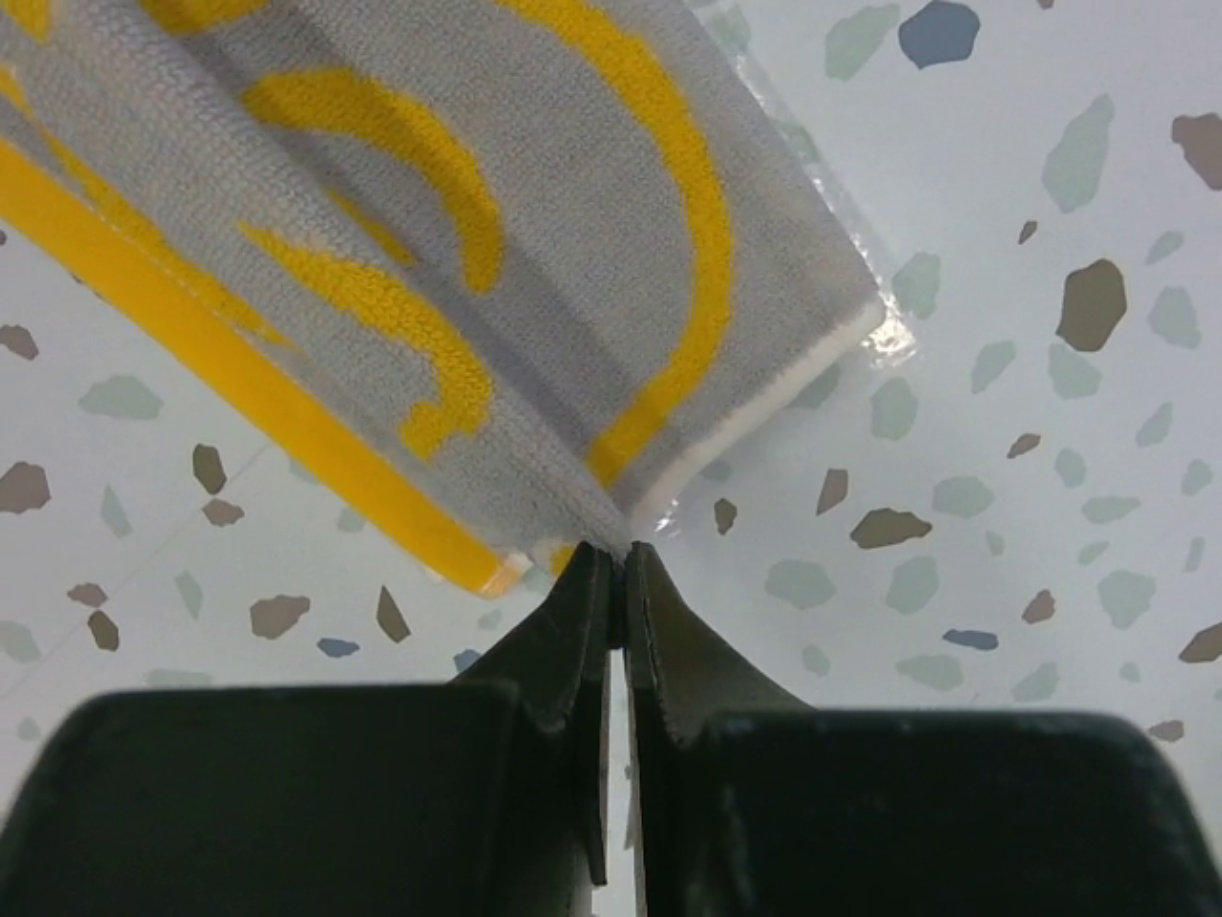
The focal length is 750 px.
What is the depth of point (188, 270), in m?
0.158
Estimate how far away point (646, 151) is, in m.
0.149
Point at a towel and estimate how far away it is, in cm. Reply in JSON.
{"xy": [499, 253], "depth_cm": 15.2}
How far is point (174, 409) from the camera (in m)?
0.185
